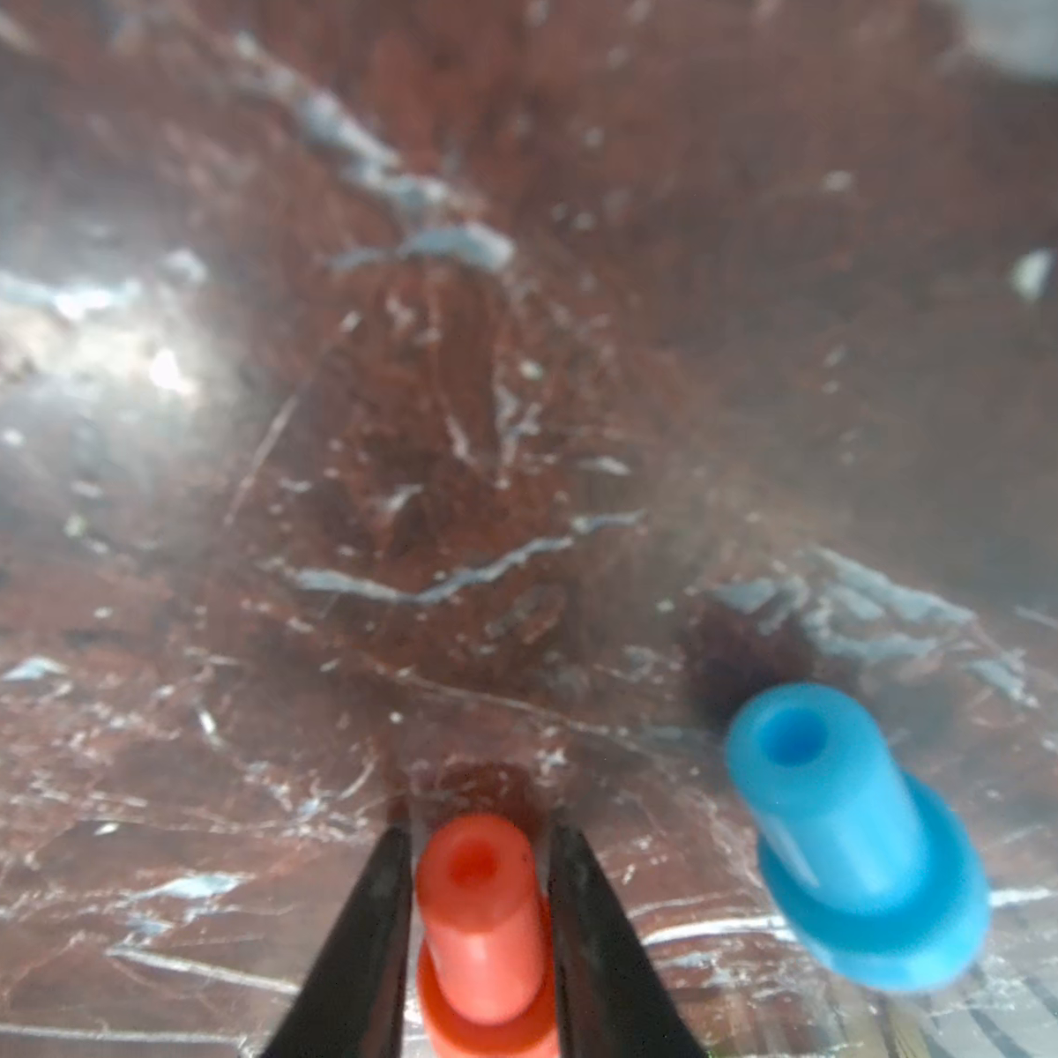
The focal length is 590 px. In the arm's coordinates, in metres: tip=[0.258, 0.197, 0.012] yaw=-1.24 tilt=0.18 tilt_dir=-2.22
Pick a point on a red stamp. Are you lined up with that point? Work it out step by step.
Red stamp: pixel (474, 916)
Spot straight below the gripper: (482, 858)
Error right in the image: about -0.003 m
Error up in the image: about 0.006 m (measured parallel to the ground, though from here the point appears below the landing spot)
Image right, in the arm's axes = (cos(yaw), sin(yaw)) = (cos(-1.24), sin(-1.24)) = (0.325, -0.946)
Image up, in the arm's axes = (-sin(yaw), cos(yaw)) = (0.946, 0.325)
Move = error right * image right + error up * image up = -0.003 * (0.325, -0.946) + 0.006 * (0.946, 0.325) = (0.005, 0.005) m
New position = tip + move = (0.258, 0.197) + (0.005, 0.005) = (0.263, 0.202) m
Distance to move = sqrt(0.005^2 + 0.005^2) = 0.007 m
Lined up (within 0.02 m)? 0.007 < 0.02, so yes
